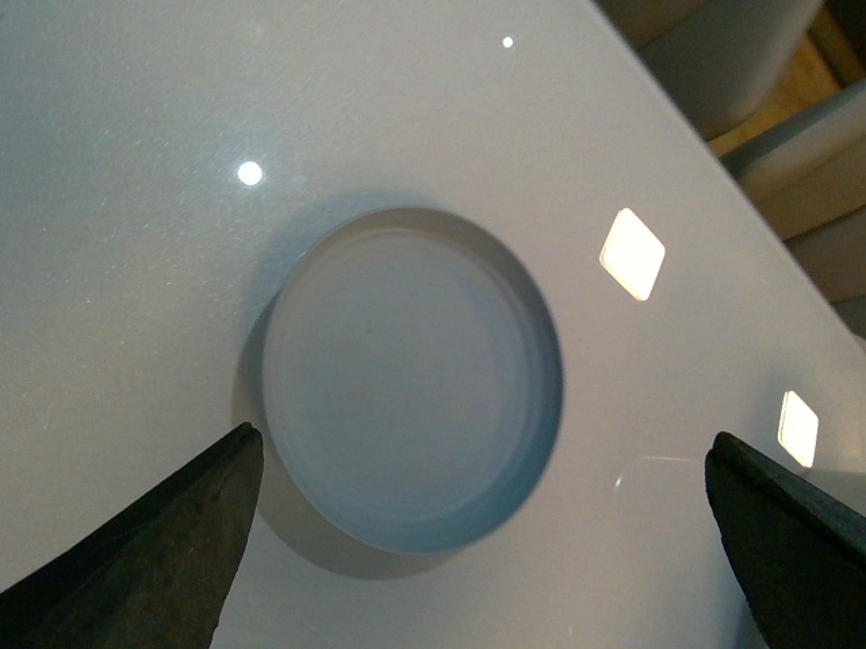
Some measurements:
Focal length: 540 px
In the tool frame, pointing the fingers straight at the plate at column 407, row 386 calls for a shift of 2cm left and 12cm down.
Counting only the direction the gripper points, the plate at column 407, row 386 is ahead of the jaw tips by 19cm.
